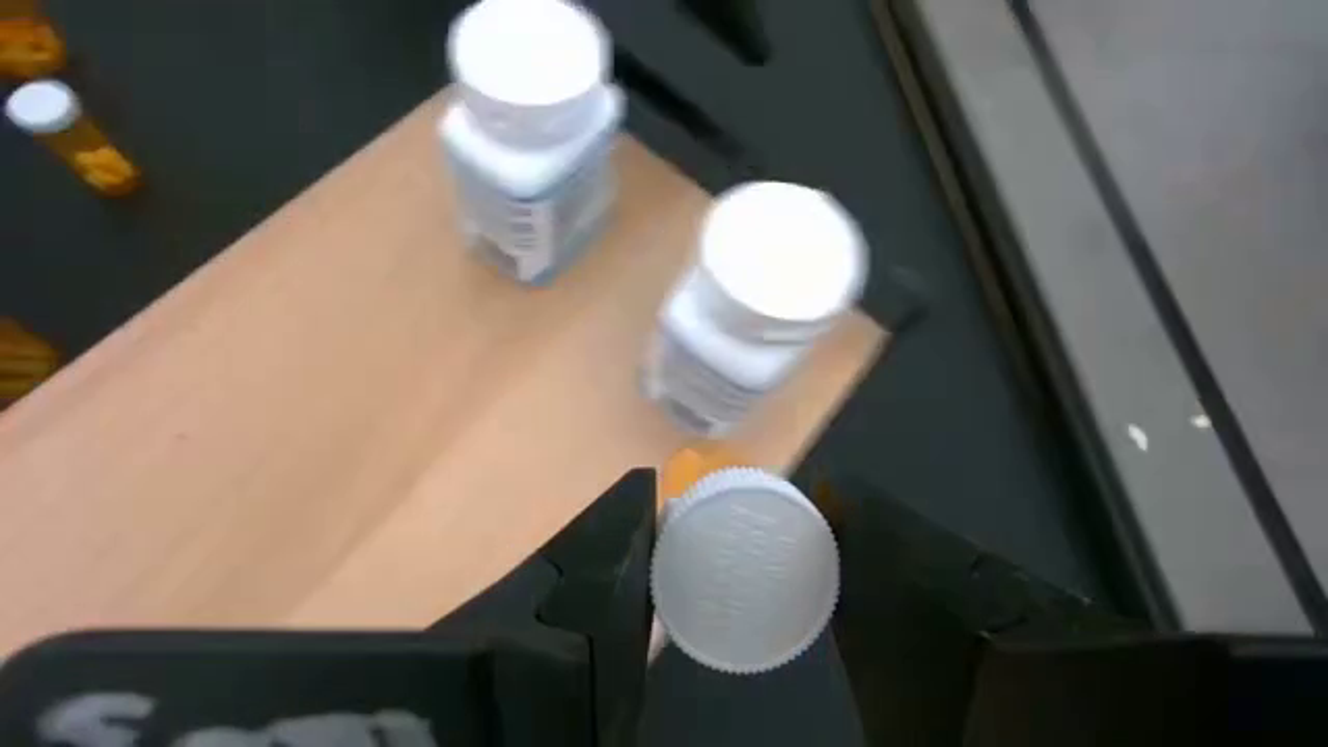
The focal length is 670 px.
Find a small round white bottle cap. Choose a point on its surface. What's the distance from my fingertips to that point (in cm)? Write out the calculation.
Where the fingertips would meet: at (731, 489), depth ≈ 10.9 cm
Small round white bottle cap: at (743, 563), depth ≈ 9.0 cm
Ahead = object depth - fingertip depth = 9.0 - 10.9 = -1.9 cm
Right of the fingertips ≈ 0.0 cm
Down from the fingertips ≈ 0.7 cm
Distance = √(ahead² + right² + down²) = √((-1.9)² + 0.0² + 0.7²) = 2.0 cm
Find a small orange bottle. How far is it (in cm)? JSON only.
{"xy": [44, 106], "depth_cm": 32.7}
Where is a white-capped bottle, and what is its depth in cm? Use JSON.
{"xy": [768, 289], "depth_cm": 15.8}
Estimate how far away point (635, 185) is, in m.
0.262
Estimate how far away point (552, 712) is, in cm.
4.8
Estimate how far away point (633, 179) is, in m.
0.263
